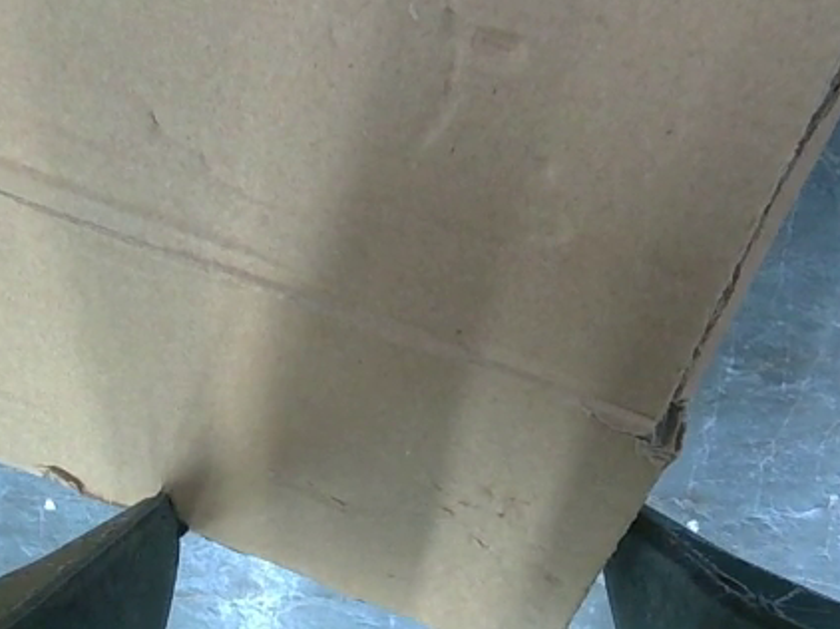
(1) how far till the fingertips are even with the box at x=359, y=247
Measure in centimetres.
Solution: 0.9 cm
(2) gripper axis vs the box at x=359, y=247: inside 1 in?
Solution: no
